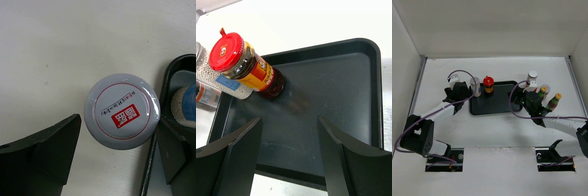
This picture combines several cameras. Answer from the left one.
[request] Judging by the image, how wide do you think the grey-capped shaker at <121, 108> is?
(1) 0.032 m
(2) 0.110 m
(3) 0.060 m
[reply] 3
